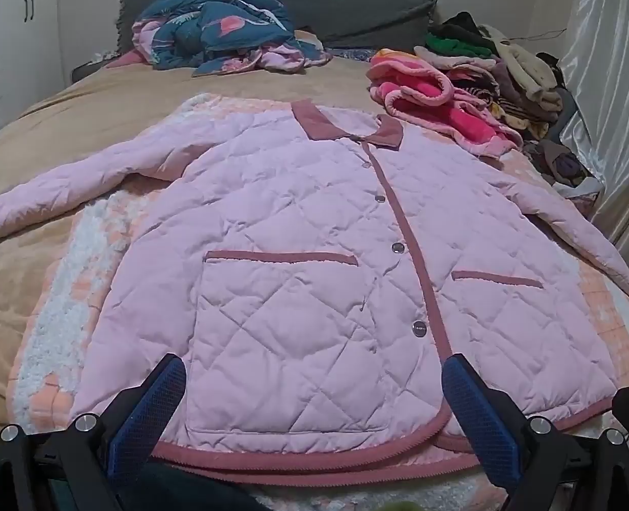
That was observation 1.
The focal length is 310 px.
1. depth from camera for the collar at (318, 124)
22 inches
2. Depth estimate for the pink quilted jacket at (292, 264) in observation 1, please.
11 inches
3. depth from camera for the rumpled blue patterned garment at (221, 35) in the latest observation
39 inches
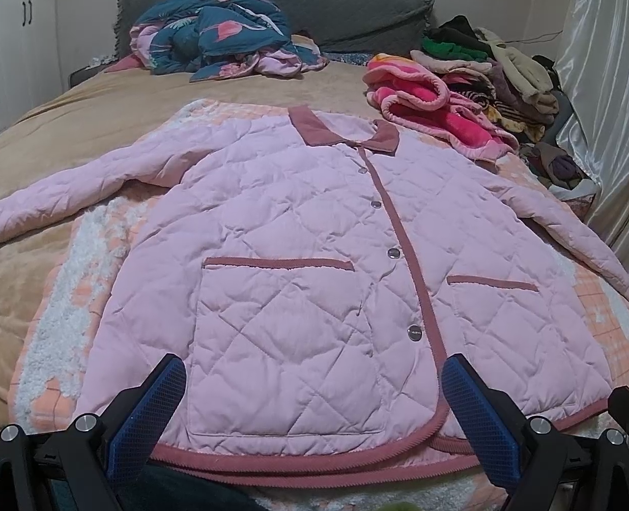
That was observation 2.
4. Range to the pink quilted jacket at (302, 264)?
12 inches
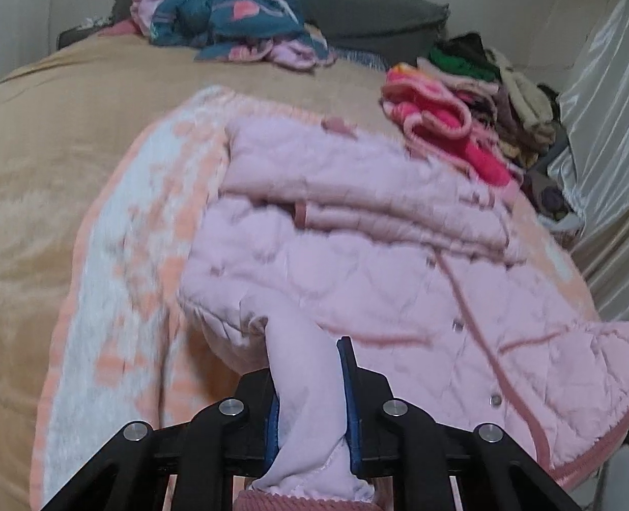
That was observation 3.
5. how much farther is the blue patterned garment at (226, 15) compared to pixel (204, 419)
32 inches
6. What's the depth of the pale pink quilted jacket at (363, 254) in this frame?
14 inches
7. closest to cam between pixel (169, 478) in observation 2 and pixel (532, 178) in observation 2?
pixel (169, 478) in observation 2
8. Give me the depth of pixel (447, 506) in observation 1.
8 inches
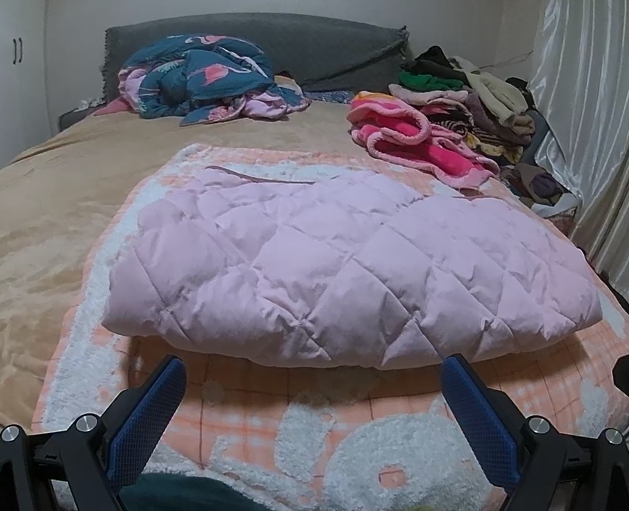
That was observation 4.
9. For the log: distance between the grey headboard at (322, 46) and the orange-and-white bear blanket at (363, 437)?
88 inches
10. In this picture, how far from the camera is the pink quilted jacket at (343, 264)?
10 inches
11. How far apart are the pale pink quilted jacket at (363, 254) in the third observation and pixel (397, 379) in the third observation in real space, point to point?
6 inches
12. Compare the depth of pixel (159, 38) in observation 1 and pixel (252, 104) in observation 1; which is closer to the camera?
pixel (252, 104) in observation 1
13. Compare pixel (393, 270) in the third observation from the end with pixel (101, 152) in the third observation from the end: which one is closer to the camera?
pixel (393, 270) in the third observation from the end
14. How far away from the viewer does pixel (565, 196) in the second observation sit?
48 inches
